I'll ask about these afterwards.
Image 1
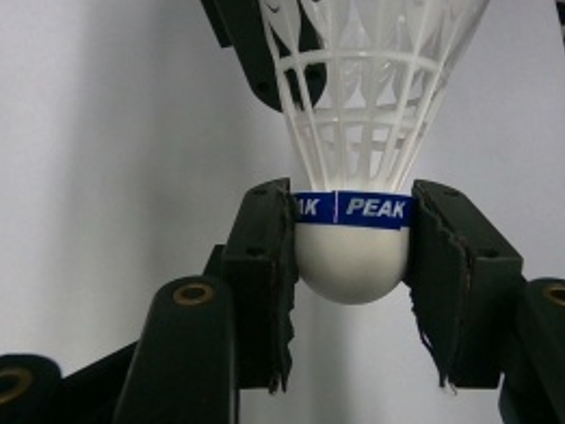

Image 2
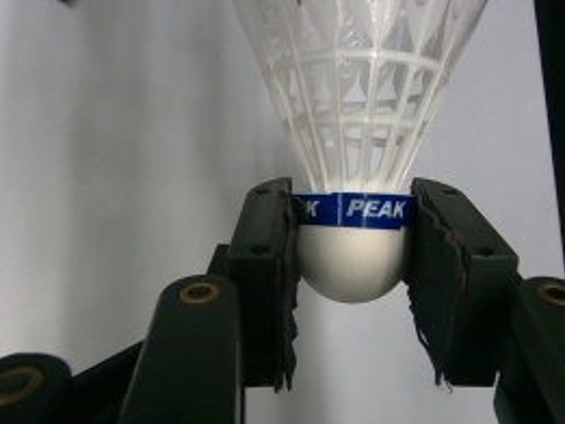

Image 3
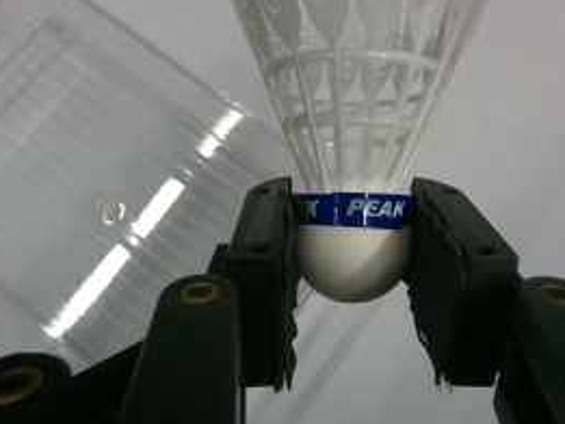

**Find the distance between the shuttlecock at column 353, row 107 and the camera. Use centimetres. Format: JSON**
{"answer_cm": 8.6}

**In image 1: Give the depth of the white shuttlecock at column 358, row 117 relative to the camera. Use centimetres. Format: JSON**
{"answer_cm": 8.5}

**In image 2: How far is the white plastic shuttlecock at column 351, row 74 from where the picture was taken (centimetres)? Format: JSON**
{"answer_cm": 8.2}

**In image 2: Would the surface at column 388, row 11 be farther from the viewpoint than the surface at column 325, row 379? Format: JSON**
{"answer": false}

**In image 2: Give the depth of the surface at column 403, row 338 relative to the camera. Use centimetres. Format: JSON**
{"answer_cm": 18.2}

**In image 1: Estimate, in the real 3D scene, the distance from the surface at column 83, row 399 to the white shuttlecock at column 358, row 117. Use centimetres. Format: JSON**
{"answer_cm": 6.2}

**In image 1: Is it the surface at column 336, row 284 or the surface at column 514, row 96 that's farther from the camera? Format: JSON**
{"answer": "surface at column 514, row 96"}

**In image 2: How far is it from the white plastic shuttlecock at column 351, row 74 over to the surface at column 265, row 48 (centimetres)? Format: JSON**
{"answer_cm": 1.8}

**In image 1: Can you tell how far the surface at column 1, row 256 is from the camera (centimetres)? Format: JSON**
{"answer_cm": 22.8}

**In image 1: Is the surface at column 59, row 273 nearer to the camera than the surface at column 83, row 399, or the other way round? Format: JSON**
{"answer": "surface at column 83, row 399"}

